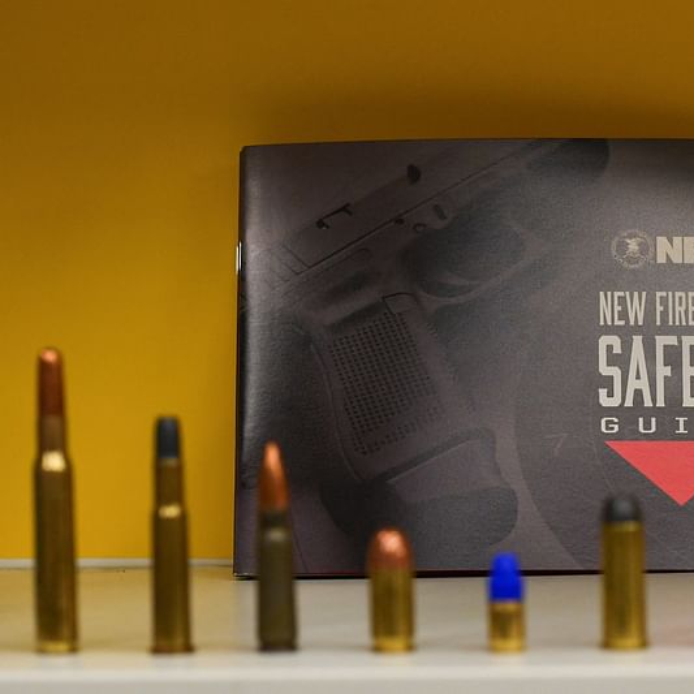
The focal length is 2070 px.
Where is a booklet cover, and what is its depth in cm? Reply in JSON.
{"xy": [531, 343], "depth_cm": 76.4}
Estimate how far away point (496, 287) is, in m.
0.766
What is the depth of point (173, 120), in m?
0.807
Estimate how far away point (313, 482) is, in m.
0.755
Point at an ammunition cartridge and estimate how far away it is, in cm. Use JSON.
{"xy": [54, 516], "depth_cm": 55.4}
